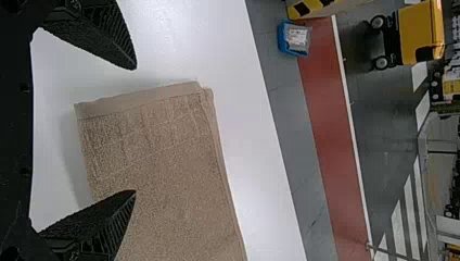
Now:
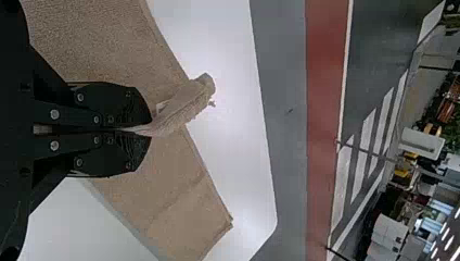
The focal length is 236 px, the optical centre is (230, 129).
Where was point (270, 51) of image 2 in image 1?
[286, 167]
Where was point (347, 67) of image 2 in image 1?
[360, 166]
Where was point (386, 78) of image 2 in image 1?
[400, 166]
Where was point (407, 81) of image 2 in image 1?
[421, 166]
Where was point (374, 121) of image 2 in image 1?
[402, 213]
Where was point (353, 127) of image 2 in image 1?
[382, 224]
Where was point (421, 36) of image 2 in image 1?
[419, 123]
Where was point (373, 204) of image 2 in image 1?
out of view
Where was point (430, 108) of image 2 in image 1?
[454, 188]
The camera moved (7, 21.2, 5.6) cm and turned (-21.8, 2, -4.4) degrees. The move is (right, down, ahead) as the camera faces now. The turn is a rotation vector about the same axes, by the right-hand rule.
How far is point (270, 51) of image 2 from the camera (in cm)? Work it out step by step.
In image 1: (286, 167)
Lens distortion: small
Corrected for the turn = (286, 167) rotated by (21.8, -2, 4.4) degrees = (278, 80)
Shift in y = 80 - 51 = 29 px
Pixels from centre = 80 - 129 = -49 px
Depth = (focal length * move down - pixels from centre * move ahead) / shift = (236 * 21.2 - (-49) * 5.6) / 29 = (5003.2 - (-274.4)) / 29 = 5277.6 / 29 = 182.0 cm
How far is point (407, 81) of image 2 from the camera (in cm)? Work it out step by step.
In image 1: (421, 166)
Lens distortion: small
Corrected for the turn = (421, 166) rotated by (21.8, -2, 4.4) degrees = (408, 89)
Shift in y = 89 - 81 = 8 px, too small to triangulate
Depth: about 516.1 cm
